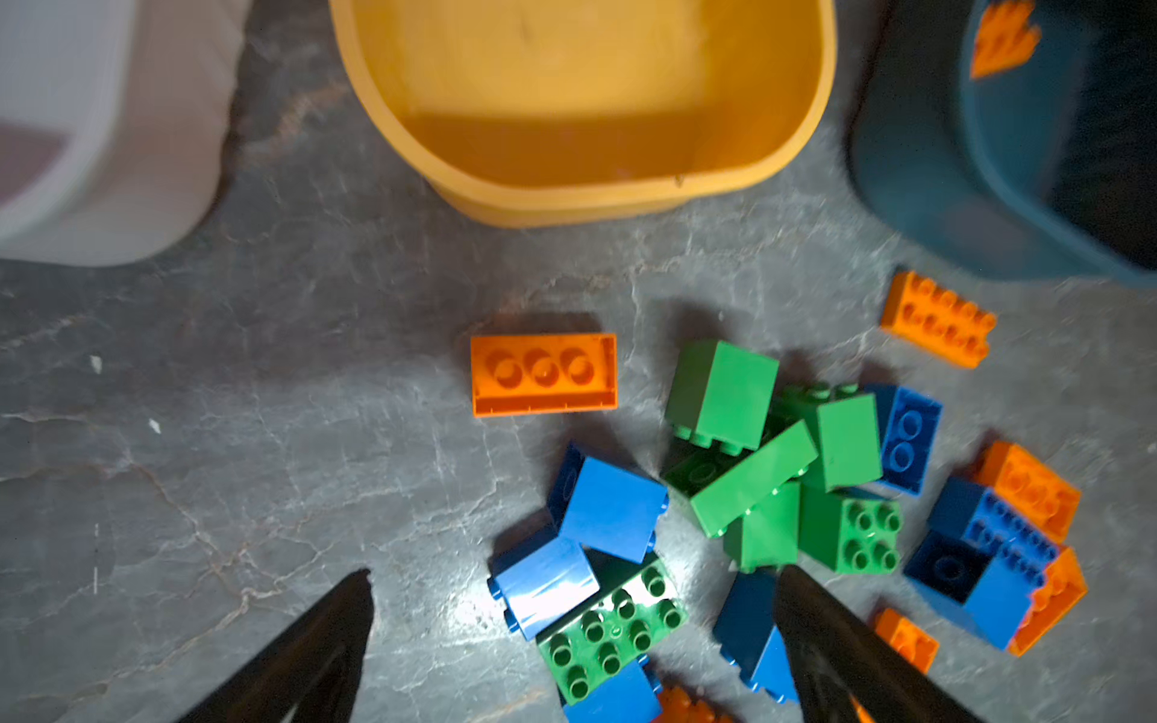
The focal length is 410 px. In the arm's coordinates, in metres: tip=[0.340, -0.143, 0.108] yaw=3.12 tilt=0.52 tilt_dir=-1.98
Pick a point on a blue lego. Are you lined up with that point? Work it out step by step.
Blue lego: at (604, 503)
Going straight down, the gripper lands at: (525, 479)
Offset right in the picture ≈ 0.029 m
Offset up in the picture ≈ -0.003 m
Picture right, in the arm's axes = (cos(yaw), sin(yaw)) = (cos(3.12), sin(3.12)) = (-1.000, 0.022)
Picture up, in the arm's axes = (-sin(yaw), cos(yaw)) = (-0.022, -1.000)
Move = offset right × picture right + offset up × picture up = 0.029 × (-1.000, 0.022) + (-0.003) × (-0.022, -1.000) = (-0.029, 0.004) m
Target = tip + move = (0.340, -0.143) + (-0.029, 0.004) = (0.311, -0.139) m
Length of the move = √((-0.029)² + 0.004²) = 0.029 m
Lined up (within 0.02 m)? 0.029 ≥ 0.02, so no
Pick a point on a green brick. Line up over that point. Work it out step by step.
Green brick: at (725, 378)
Going straight down, the gripper lands at: (525, 479)
Offset right in the picture ≈ 0.084 m
Offset up in the picture ≈ 0.044 m
Picture right, in the arm's axes = (cos(yaw), sin(yaw)) = (cos(3.12), sin(3.12)) = (-1.000, 0.022)
Picture up, in the arm's axes = (-sin(yaw), cos(yaw)) = (-0.022, -1.000)
Move = offset right × picture right + offset up × picture up = 0.084 × (-1.000, 0.022) + 0.044 × (-0.022, -1.000) = (-0.085, -0.042) m
Target = tip + move = (0.340, -0.143) + (-0.085, -0.042) = (0.255, -0.185) m
Length of the move = √((-0.085)² + (-0.042)²) = 0.095 m
Lined up to begin with (within 0.02 m)? 0.095 ≥ 0.02, so no
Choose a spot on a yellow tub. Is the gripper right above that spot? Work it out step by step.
Yellow tub: at (564, 111)
Going straight down, the gripper lands at: (525, 479)
Offset right in the picture ≈ 0.018 m
Offset up in the picture ≈ 0.158 m
Picture right, in the arm's axes = (cos(yaw), sin(yaw)) = (cos(3.12), sin(3.12)) = (-1.000, 0.022)
Picture up, in the arm's axes = (-sin(yaw), cos(yaw)) = (-0.022, -1.000)
Move = offset right × picture right + offset up × picture up = 0.018 × (-1.000, 0.022) + 0.158 × (-0.022, -1.000) = (-0.021, -0.158) m
Target = tip + move = (0.340, -0.143) + (-0.021, -0.158) = (0.319, -0.301) m
Length of the move = √((-0.021)² + (-0.158)²) = 0.159 m
Lined up (within 0.02 m)? 0.159 ≥ 0.02, so no
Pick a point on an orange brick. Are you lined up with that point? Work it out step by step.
Orange brick: at (930, 317)
Going straight down, the gripper lands at: (525, 479)
Offset right in the picture ≈ 0.223 m
Offset up in the picture ≈ 0.073 m
Picture right, in the arm's axes = (cos(yaw), sin(yaw)) = (cos(3.12), sin(3.12)) = (-1.000, 0.022)
Picture up, in the arm's axes = (-sin(yaw), cos(yaw)) = (-0.022, -1.000)
Move = offset right × picture right + offset up × picture up = 0.223 × (-1.000, 0.022) + 0.073 × (-0.022, -1.000) = (-0.225, -0.068) m
Target = tip + move = (0.340, -0.143) + (-0.225, -0.068) = (0.115, -0.211) m
Length of the move = √((-0.225)² + (-0.068)²) = 0.235 m
Lined up (within 0.02 m)? 0.235 ≥ 0.02, so no
